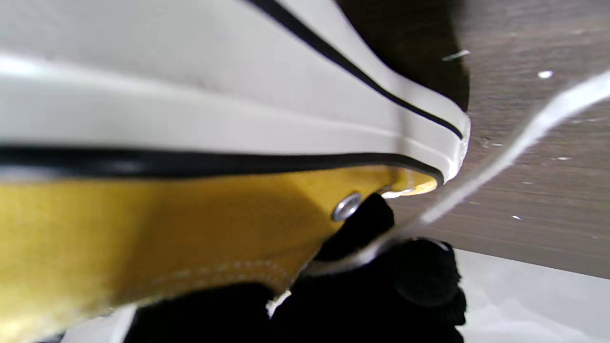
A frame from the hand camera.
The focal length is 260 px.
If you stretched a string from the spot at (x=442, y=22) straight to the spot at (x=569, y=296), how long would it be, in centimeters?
Looks like 44.1cm.

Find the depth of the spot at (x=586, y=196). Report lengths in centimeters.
Depth: 18.9cm.

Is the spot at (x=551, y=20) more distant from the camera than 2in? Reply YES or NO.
YES.

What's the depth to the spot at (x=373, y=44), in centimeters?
12.7cm.

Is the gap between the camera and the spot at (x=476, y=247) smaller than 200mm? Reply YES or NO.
NO.

